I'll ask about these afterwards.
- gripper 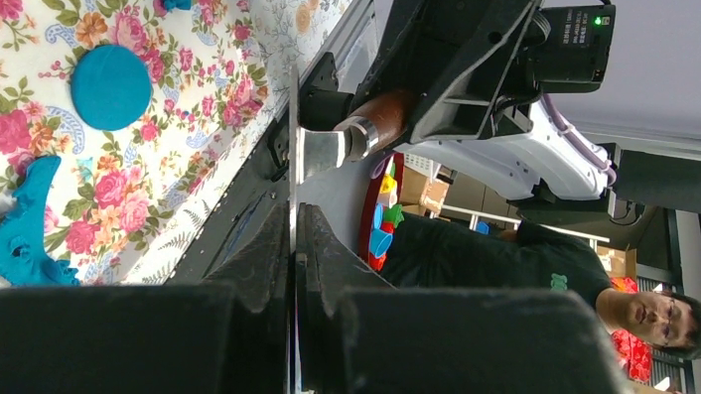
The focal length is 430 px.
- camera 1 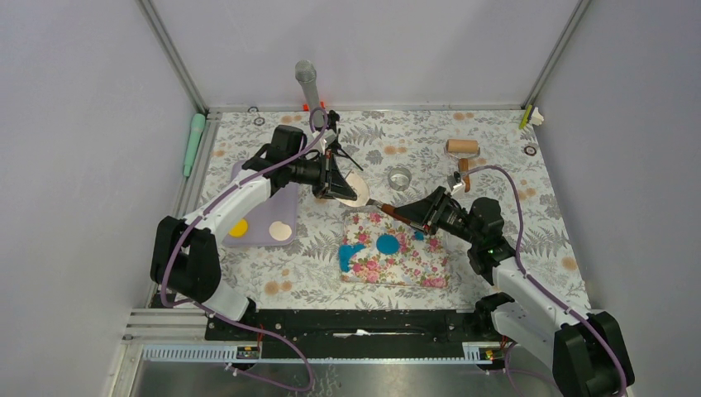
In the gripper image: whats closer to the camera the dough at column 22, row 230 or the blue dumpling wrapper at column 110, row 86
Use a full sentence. Out of the dough at column 22, row 230 and the blue dumpling wrapper at column 110, row 86, closest to the camera is the dough.
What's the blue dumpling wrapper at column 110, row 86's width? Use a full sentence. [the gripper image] Side to side, the width of the blue dumpling wrapper at column 110, row 86 is about 6.1 cm.
